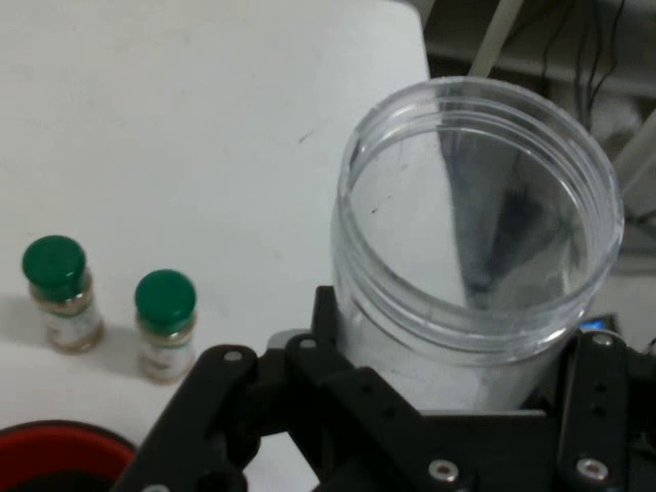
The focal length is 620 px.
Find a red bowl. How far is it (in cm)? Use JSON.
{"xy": [48, 455], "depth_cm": 37.3}
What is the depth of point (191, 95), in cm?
62.5
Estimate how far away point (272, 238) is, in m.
0.544
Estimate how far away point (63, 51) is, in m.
0.624
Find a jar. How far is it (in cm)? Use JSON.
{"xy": [165, 296], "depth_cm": 37.7}
